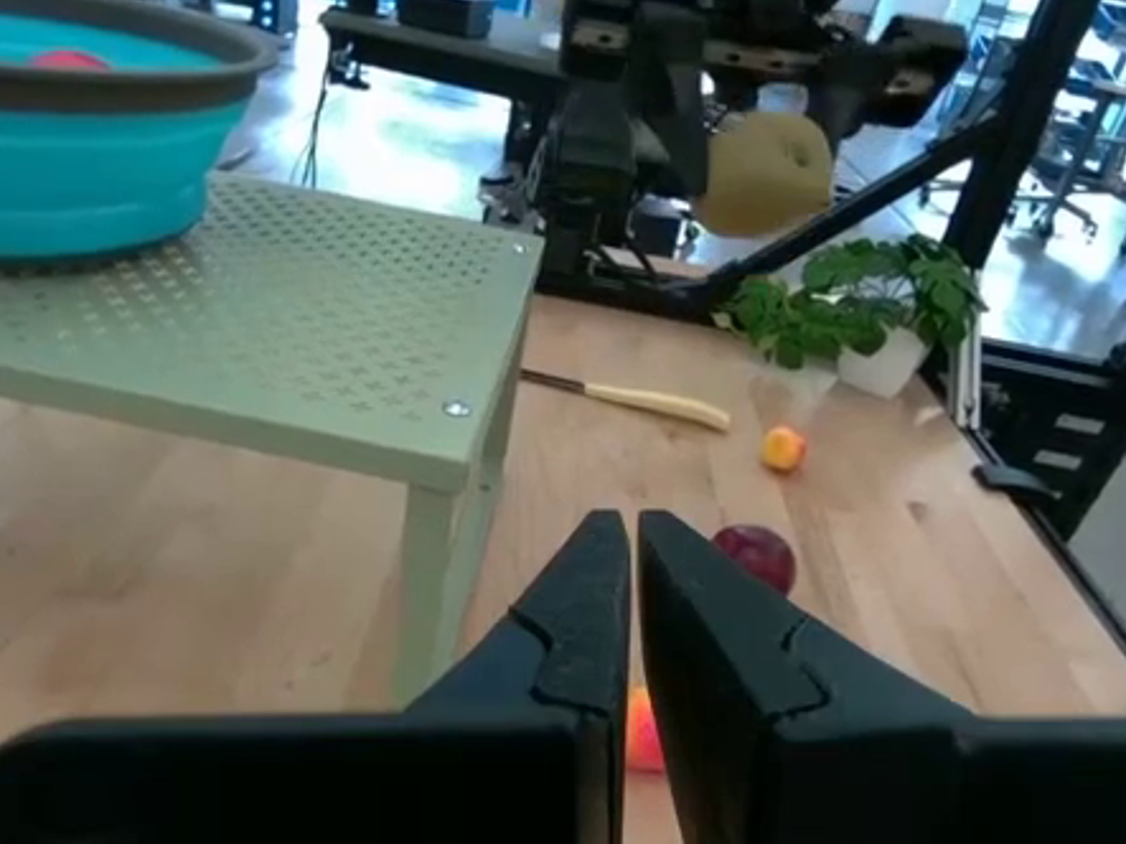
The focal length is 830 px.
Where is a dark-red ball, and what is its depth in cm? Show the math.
Pixel: (766, 547)
Opposite edges: (725, 528), (795, 574)
Span in the image = √((795 − 725)² + (574 − 528)²) = 84 px
True span ≈ 4.2 cm
Distance = focal length × true span ÷ span in the image = 830 × 4.2 ÷ 84 = 41.5 cm
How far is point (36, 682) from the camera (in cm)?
32.5
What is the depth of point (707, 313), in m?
0.777
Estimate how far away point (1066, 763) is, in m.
0.035
